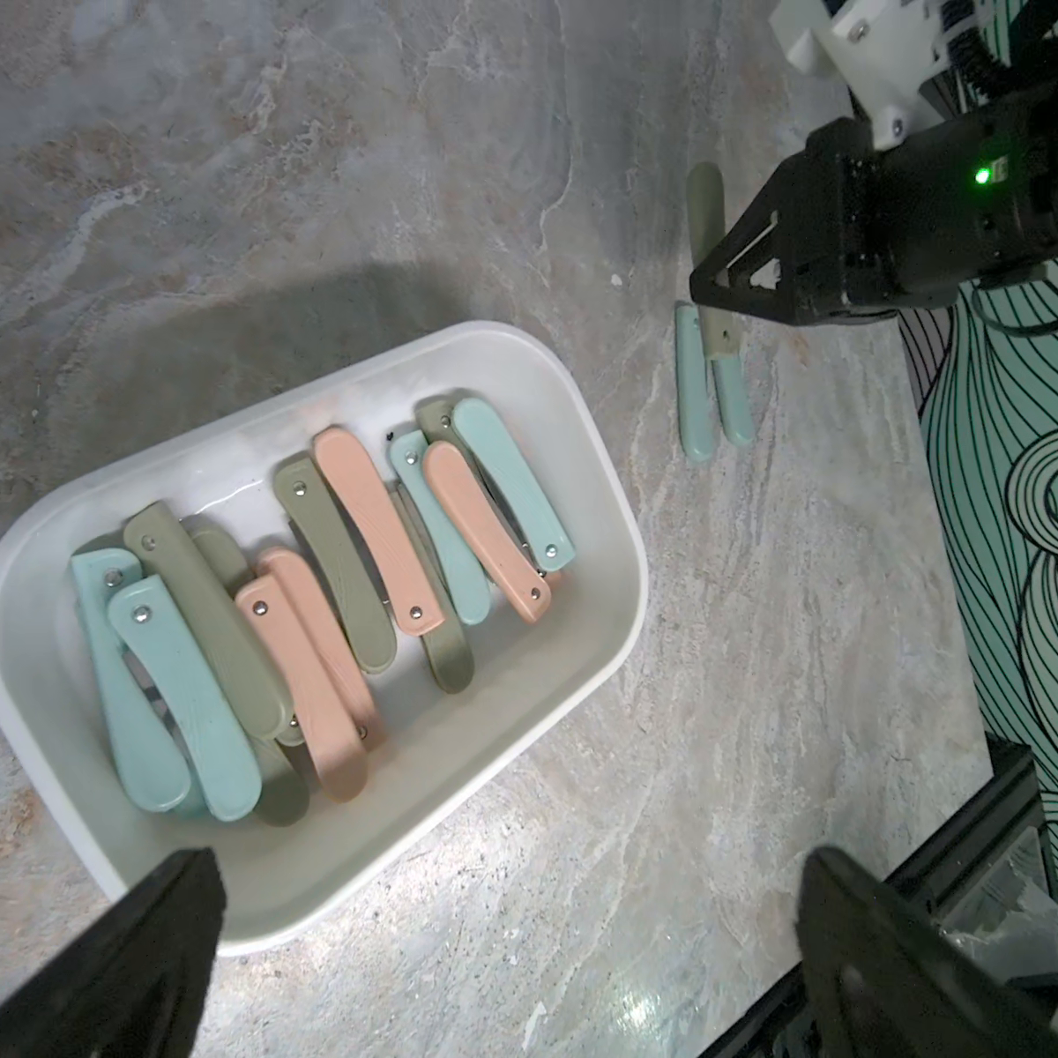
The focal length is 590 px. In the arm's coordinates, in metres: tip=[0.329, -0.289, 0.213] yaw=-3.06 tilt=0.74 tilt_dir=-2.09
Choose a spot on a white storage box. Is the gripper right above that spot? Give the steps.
White storage box: pixel (457, 736)
Going straight down, the gripper lands at: (309, 714)
Error right in the image ~ 0.061 m
Error up in the image ~ -0.011 m
Image right, in the arm's axes = (cos(yaw), sin(yaw)) = (cos(-3.06), sin(-3.06)) = (-0.997, -0.082)
Image up, in the arm's axes = (-sin(yaw), cos(yaw)) = (0.082, -0.997)
Move = error right * image right + error up * image up = 0.061 * (-0.997, -0.082) + (-0.011) * (0.082, -0.997) = (-0.062, 0.006) m
New position = tip + move = (0.329, -0.289) + (-0.062, 0.006) = (0.267, -0.283) m
Length of the move = sqrt((-0.062)**2 + 0.006**2) = 0.062 m
Lined up (within 0.02 m)? 0.062 >= 0.02, so no
